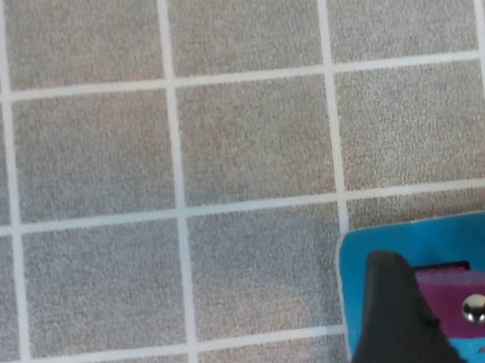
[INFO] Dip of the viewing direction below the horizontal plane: 84°
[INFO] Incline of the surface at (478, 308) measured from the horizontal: 15°
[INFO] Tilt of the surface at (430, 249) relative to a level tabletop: 1°
